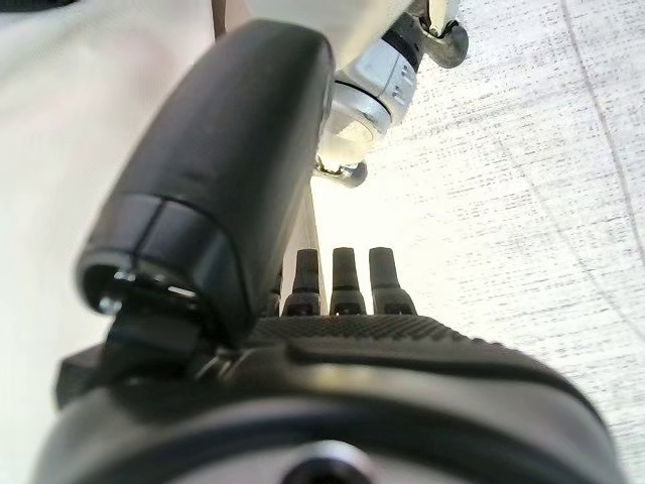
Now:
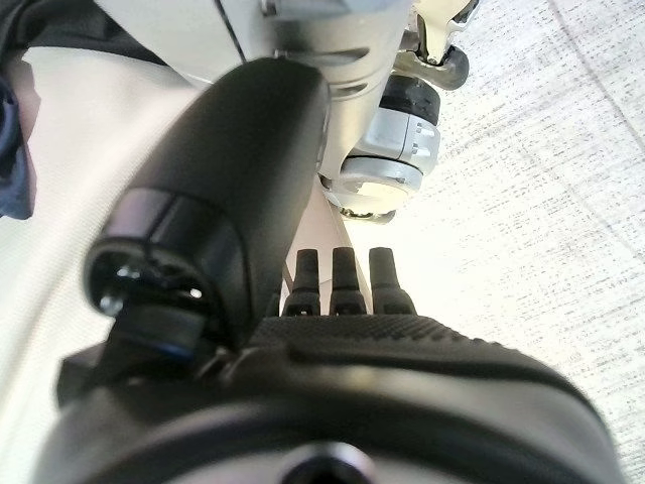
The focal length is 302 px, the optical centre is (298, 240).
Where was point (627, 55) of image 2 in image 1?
[616, 73]
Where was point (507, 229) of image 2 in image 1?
[465, 215]
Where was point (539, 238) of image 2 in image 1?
[492, 229]
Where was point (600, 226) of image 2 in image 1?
[550, 229]
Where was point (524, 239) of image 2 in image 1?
[478, 228]
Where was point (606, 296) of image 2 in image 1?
[540, 296]
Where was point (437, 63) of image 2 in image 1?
[438, 34]
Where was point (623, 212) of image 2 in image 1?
[575, 220]
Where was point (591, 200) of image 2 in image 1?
[548, 203]
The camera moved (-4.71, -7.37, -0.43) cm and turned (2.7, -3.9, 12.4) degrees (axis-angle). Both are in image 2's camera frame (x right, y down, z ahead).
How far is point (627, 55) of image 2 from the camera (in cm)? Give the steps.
In image 1: (616, 73)
Lens distortion: too large to triangulate
Depth by eye ≈ 53.6 cm
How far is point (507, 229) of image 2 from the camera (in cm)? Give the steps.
In image 1: (465, 215)
Lens distortion: small
With the camera's turn undone = (465, 215) rotated by (-2.7, 3.9, -12.4) degrees = (484, 190)
Parallax in y = 190 − 229 = -39 px
Pixels from centre = 190 − 240 = -50 px
Depth = (focal length × move down − pixels from centre × move ahead) / parallax = (302 × (-7.37) − (-50) × (-0.43)) / (-39) = (-2225.74 − 21.5) / (-39) = -2247.24 / (-39) = 57.6 cm
